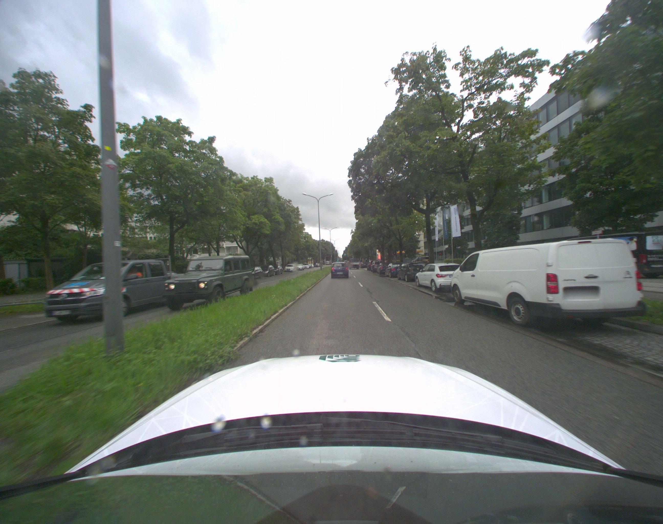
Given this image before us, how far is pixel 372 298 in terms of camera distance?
10192mm

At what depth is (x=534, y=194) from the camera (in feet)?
39.3

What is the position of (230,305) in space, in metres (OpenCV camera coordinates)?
(-2.92, 1.22, 6.84)

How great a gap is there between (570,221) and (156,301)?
96.4 feet

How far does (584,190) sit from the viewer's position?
59.3 ft

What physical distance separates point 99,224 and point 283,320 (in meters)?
11.0

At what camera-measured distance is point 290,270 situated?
162 ft

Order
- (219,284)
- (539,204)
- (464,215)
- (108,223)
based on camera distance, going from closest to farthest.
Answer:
(219,284)
(108,223)
(539,204)
(464,215)

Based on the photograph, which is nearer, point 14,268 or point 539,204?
point 14,268

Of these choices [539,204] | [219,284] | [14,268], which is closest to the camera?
[219,284]

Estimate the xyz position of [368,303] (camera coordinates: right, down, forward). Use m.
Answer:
(1.18, 1.54, 9.02)

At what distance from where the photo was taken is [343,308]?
8.07 m

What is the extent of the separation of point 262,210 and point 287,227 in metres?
5.12

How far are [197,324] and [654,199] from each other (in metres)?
27.3

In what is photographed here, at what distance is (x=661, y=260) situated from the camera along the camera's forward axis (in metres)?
11.6

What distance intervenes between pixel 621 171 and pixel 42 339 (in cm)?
1448

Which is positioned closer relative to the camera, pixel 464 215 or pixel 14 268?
pixel 14 268

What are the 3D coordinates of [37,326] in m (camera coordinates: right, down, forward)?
(-9.13, 1.98, 7.58)

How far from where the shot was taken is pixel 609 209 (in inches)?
711

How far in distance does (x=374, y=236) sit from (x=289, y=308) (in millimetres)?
31829

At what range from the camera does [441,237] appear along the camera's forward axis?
4650cm

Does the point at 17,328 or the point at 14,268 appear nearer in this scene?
the point at 17,328

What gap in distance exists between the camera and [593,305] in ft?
16.1
